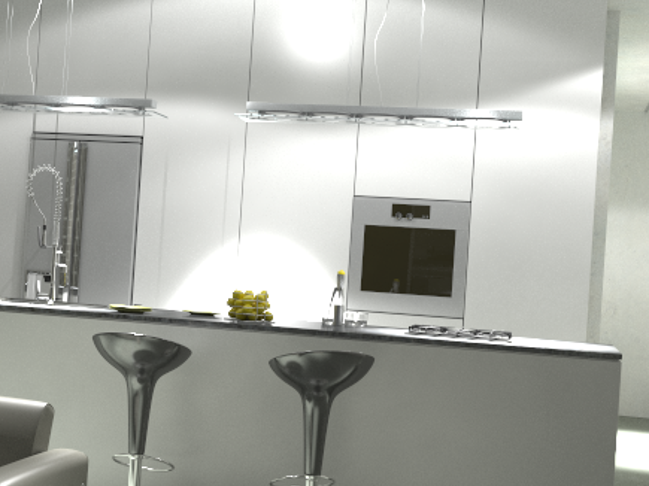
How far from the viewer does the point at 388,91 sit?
8.16 m

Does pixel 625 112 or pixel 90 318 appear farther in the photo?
pixel 625 112

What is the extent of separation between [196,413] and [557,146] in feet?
9.57

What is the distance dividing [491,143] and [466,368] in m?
2.26

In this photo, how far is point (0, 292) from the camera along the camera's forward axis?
8530 millimetres

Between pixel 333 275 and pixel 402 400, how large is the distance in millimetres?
2083

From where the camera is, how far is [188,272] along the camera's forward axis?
833 cm

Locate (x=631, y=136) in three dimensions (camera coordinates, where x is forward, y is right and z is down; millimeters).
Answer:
(13515, 2998, -1051)

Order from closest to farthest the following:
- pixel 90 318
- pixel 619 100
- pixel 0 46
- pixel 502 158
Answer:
pixel 90 318
pixel 502 158
pixel 0 46
pixel 619 100

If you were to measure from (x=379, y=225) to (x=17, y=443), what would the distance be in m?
3.82

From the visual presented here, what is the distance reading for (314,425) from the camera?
18.8 ft

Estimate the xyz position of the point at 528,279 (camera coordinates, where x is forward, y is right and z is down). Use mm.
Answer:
(7995, 1189, 215)

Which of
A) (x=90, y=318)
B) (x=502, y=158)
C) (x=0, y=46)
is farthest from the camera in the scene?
(x=0, y=46)

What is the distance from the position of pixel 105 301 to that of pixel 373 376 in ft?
8.88

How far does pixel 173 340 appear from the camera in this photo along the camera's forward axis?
6.37 metres

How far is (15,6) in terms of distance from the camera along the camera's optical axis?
28.1 feet

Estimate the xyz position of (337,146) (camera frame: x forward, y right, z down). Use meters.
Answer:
(8.20, 0.08, -0.59)

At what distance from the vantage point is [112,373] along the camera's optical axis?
6420mm

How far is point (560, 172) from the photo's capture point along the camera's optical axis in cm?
798

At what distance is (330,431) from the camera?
6243mm

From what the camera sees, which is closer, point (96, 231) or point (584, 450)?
point (584, 450)

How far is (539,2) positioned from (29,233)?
3479 millimetres

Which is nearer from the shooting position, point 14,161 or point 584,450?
point 584,450
